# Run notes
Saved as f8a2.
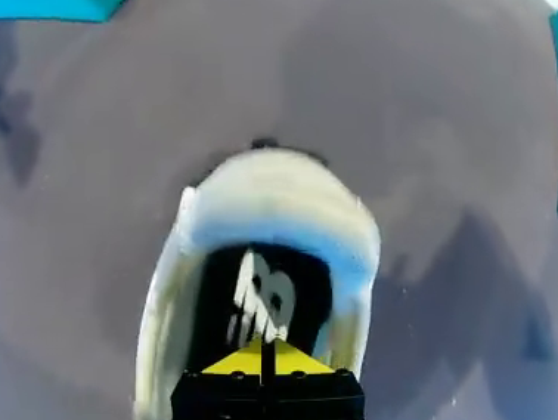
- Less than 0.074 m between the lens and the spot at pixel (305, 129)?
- Nope.
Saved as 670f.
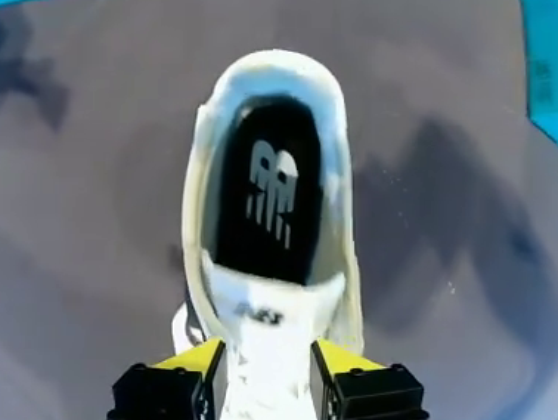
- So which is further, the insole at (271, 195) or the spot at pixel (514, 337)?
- The spot at pixel (514, 337).
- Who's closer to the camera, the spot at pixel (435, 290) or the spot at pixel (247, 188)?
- The spot at pixel (247, 188).
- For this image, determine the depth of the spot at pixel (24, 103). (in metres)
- About 0.180 m.
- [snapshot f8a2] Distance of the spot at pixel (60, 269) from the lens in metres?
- About 0.154 m.
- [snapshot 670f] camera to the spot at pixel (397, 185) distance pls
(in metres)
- About 0.230 m.
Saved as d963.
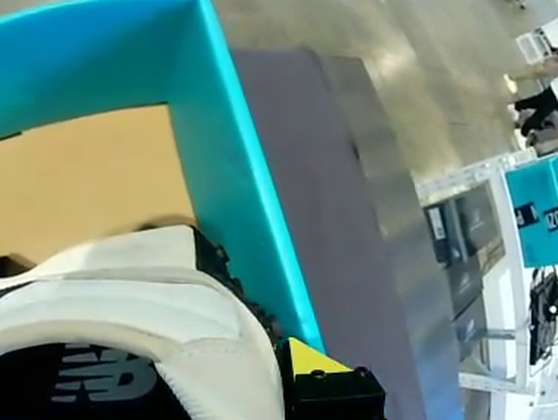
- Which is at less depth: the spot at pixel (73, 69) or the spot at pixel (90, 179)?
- The spot at pixel (73, 69).
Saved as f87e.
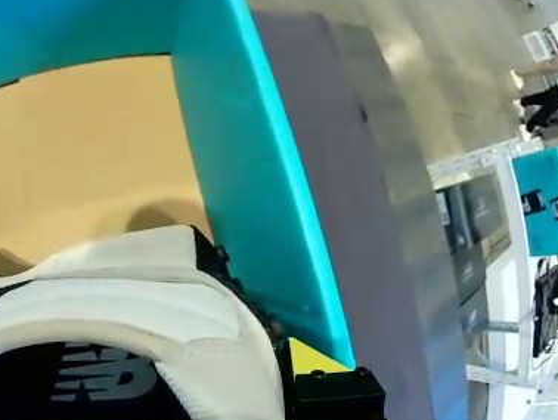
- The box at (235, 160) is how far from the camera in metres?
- About 0.173 m.
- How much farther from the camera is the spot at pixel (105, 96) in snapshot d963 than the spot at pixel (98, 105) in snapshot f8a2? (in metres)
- 0.061 m.
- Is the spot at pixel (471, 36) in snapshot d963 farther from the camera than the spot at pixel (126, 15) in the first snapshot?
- Yep.
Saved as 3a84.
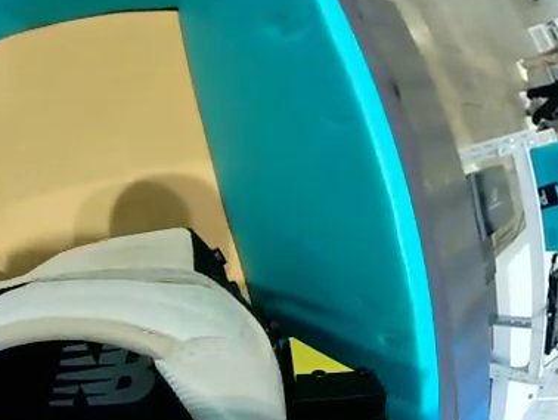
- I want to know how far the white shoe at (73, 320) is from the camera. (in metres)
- About 0.069 m.
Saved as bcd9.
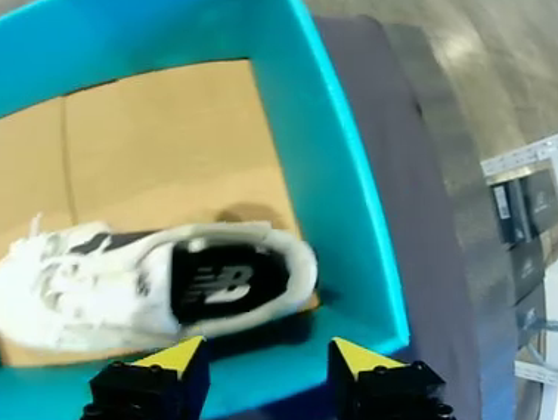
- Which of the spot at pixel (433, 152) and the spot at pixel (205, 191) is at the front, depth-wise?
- The spot at pixel (205, 191).
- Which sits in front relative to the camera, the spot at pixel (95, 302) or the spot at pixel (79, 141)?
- The spot at pixel (95, 302).
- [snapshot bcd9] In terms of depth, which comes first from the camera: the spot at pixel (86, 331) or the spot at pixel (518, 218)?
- The spot at pixel (86, 331).
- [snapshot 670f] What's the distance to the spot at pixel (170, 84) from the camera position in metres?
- About 0.199 m.
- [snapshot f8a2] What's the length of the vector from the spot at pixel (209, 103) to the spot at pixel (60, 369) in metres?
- About 0.200 m.
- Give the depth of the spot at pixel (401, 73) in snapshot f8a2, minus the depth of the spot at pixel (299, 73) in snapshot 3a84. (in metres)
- 0.091 m.
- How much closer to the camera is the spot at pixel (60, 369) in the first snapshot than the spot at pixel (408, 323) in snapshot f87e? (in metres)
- 0.186 m.
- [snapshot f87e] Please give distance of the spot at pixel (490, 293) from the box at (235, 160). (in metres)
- About 2.189 m.
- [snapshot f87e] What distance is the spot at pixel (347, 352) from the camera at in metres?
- About 0.128 m.
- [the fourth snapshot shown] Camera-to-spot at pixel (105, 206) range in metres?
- About 0.211 m.
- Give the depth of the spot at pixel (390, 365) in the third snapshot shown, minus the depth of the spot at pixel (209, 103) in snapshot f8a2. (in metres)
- 0.165 m.
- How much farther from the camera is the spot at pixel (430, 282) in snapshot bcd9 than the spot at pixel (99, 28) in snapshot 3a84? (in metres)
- 0.169 m.
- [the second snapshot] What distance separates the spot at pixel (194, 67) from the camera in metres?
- About 0.200 m.
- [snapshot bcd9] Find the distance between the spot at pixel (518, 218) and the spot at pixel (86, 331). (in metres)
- About 1.089 m.
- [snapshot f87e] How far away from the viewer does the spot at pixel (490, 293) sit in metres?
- About 1.696 m.
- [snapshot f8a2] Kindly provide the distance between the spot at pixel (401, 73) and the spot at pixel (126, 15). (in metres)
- About 0.194 m.
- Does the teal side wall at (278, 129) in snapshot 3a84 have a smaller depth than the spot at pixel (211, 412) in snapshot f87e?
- Nope.
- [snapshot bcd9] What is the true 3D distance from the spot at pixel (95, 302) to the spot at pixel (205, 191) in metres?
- About 0.152 m.
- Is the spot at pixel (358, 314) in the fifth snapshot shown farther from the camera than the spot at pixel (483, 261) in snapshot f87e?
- Nope.
